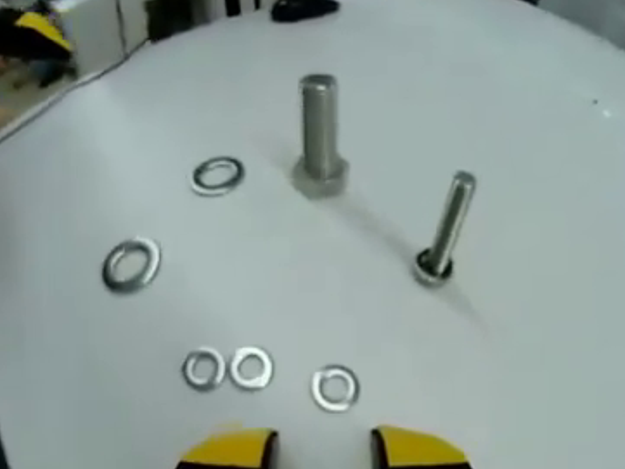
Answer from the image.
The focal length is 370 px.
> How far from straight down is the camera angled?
Around 41°.
